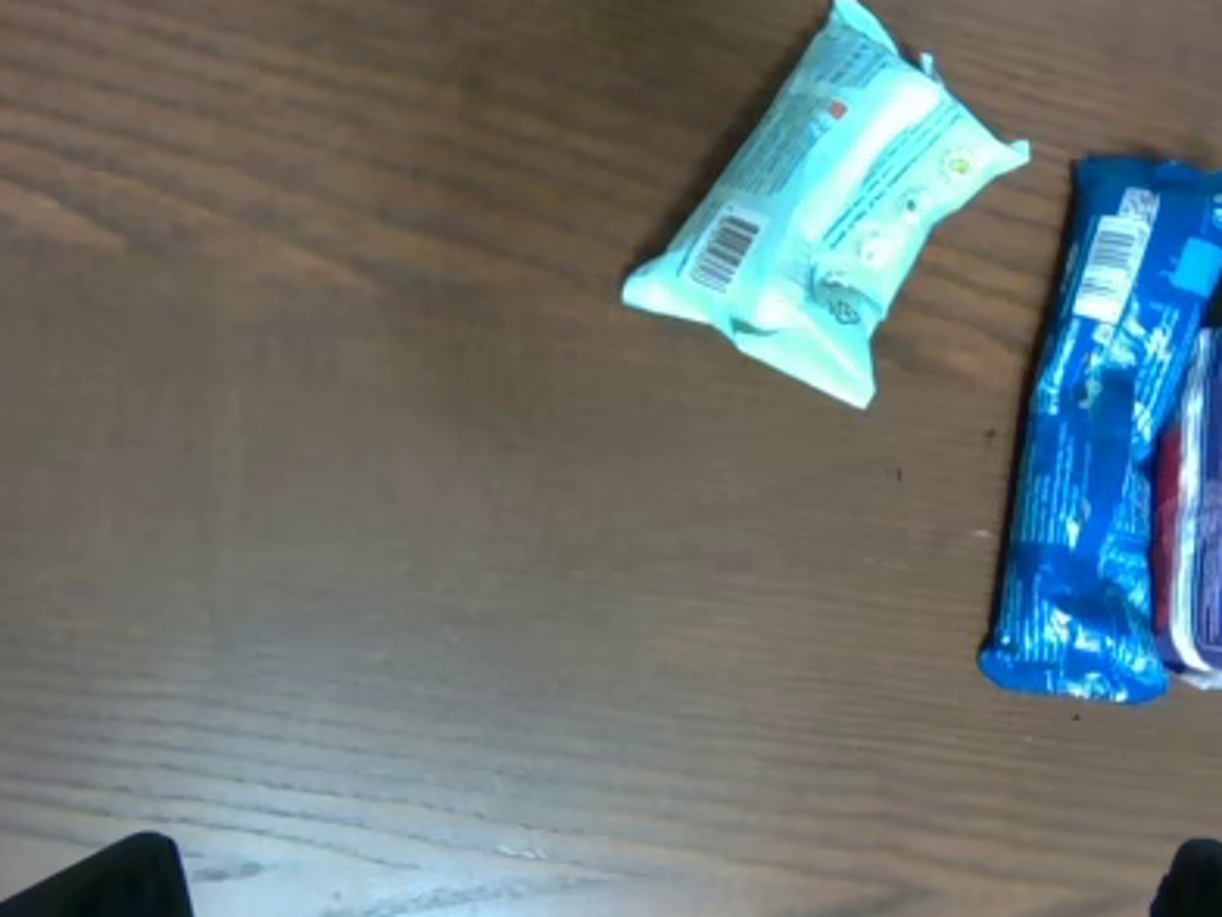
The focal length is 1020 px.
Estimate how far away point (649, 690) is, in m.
0.335
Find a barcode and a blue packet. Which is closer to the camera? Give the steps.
Barcode: pixel (724, 254), depth ≈ 31.0 cm
Blue packet: pixel (1161, 210), depth ≈ 34.2 cm
Compare the depths: 31.0 < 34.2
Answer: barcode
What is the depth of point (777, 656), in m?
0.344
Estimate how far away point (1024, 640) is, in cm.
34.5
